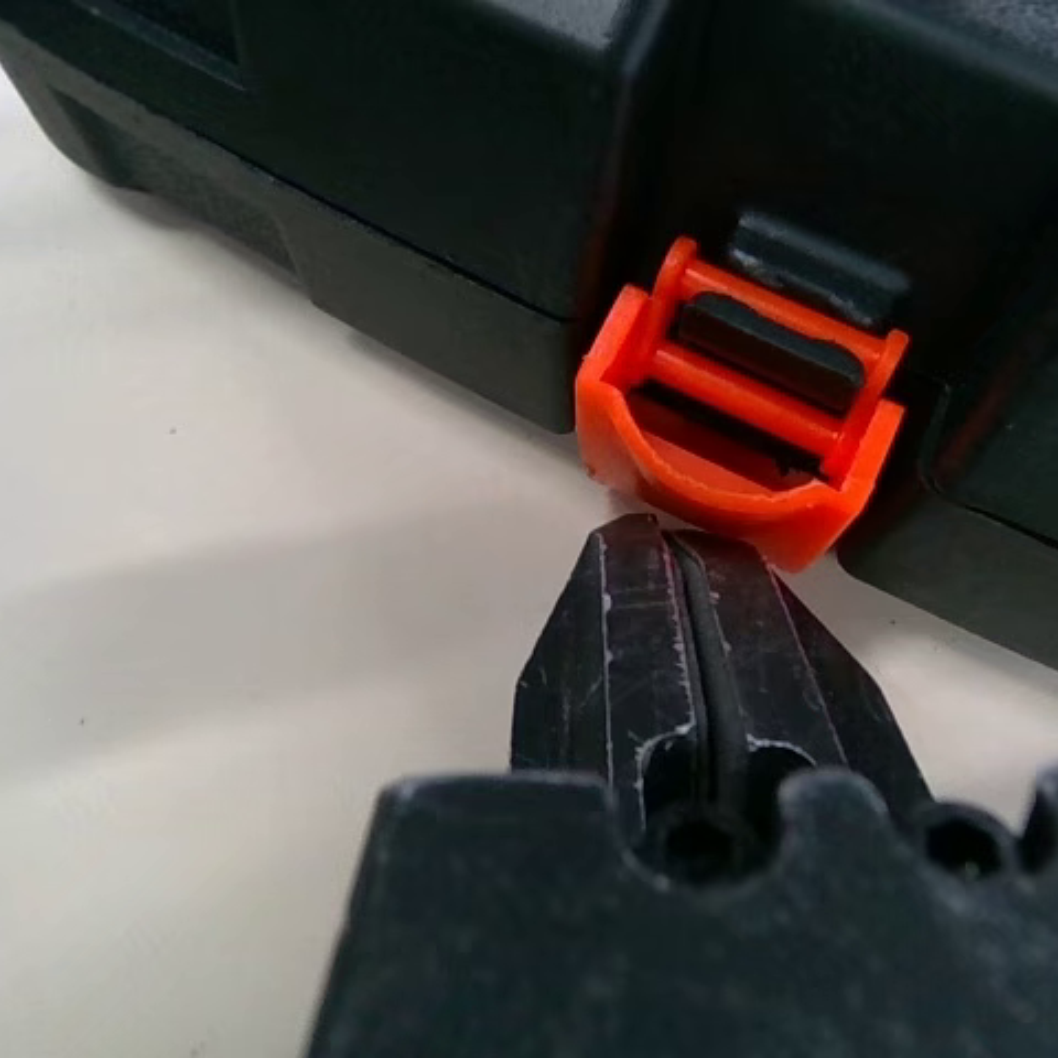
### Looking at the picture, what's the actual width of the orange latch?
29 mm

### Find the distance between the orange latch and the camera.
89 mm

